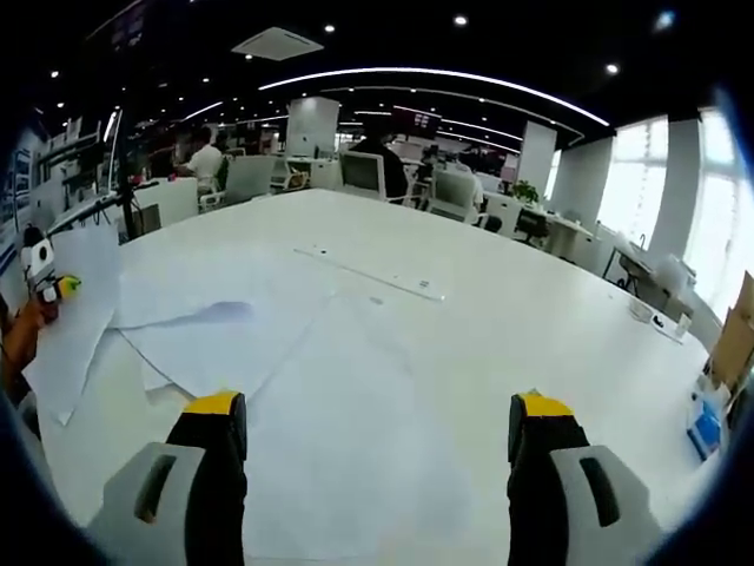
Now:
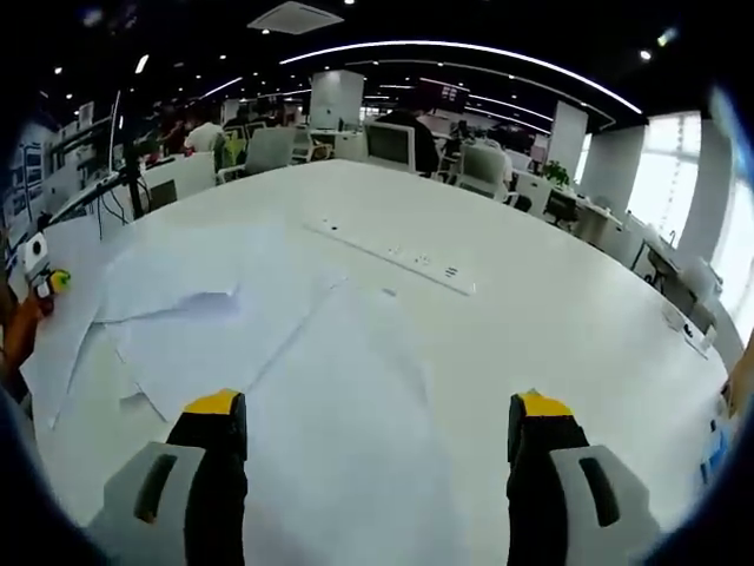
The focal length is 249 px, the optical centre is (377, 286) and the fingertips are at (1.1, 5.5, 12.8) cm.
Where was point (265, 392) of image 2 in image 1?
[273, 392]
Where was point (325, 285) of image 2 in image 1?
[322, 298]
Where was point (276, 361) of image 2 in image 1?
[283, 365]
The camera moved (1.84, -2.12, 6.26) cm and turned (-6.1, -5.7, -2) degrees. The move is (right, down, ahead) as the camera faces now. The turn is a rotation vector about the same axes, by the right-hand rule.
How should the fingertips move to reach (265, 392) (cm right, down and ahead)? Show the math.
Match in image 1: (273, 392)
Lens distortion: too large to triangulate
Depth ~ 16.5 cm
Right of the camera ~ -8.6 cm
Down from the camera ~ 8.1 cm
From the fingertips = (right, down, depth) - fingertips = (-8.6, 8.1, 16.5) - (1.1, 5.5, 12.8) = (-9.7, 2.6, 3.7) cm
Between the fingers? no
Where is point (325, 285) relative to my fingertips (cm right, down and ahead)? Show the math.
Match in image 1: (322, 298)
Lens distortion: small
Without the rotation = (322, 298) rotated by (6.1, 5.7, 2) degrees = (348, 270)
Shift in x = 348 - 325 = 23 px
Pixels from centre = 348 - 377 = -29 px
Depth = (focal length * move right - pixels from centre * move ahead) / shift = (249 * 1.84 - (-29) * 6.26) / 23 = (458.16 - (-181.54)) / 23 = 639.7 / 23 = 27.8 cm
Right of the camera = (x - centre x) * depth / focal length = (325 - 377) * 27.8 / 249 = -5.8 cm
Down from the camera = (y - centre y) * depth / focal length = (285 - 286) * 27.8 / 249 = -0.1 cm
From the fingertips = (right, down, depth) - fingertips = (-5.8, -0.1, 27.8) - (1.1, 5.5, 12.8) = (-6.9, -5.6, 15.0) cm
Between the fingers? no
